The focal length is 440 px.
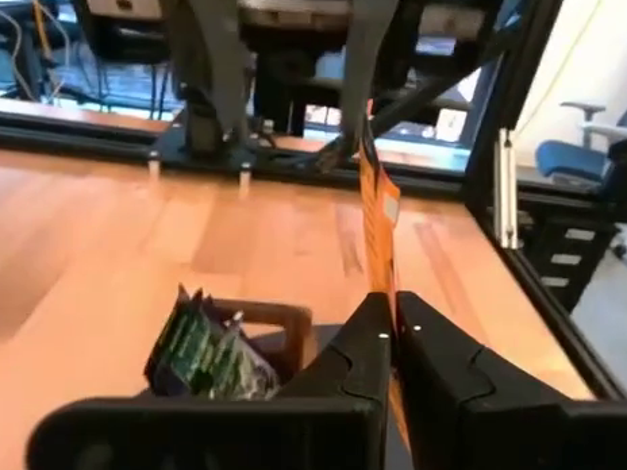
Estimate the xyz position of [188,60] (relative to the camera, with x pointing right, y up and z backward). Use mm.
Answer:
(-54, 76, -195)

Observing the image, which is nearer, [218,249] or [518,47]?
[218,249]

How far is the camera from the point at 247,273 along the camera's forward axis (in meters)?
0.403

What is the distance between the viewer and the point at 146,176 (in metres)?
0.534

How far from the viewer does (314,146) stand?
661mm

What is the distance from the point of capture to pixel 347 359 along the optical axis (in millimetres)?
69

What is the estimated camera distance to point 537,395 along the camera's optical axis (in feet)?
0.185

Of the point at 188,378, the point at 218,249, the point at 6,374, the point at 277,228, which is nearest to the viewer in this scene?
the point at 188,378

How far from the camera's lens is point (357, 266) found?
1.421 feet

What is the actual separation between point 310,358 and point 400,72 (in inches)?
6.56

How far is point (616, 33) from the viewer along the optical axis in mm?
2387

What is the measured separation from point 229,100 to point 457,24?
118 mm

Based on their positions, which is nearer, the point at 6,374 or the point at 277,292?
the point at 6,374

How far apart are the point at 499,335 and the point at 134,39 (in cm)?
34.4

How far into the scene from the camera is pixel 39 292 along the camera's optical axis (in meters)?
0.349

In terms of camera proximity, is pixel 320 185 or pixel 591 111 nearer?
pixel 320 185

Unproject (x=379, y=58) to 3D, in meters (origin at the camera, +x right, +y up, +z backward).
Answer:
(0.030, 0.080, -0.198)

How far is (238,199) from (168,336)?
314mm

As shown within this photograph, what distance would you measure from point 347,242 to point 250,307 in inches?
8.75

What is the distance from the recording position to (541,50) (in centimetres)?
48.9

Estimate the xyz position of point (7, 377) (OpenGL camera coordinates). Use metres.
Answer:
(-0.187, -0.088, -0.282)

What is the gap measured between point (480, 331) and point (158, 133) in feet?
1.545

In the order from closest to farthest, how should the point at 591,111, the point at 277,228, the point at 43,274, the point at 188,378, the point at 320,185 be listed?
the point at 188,378 → the point at 43,274 → the point at 277,228 → the point at 320,185 → the point at 591,111
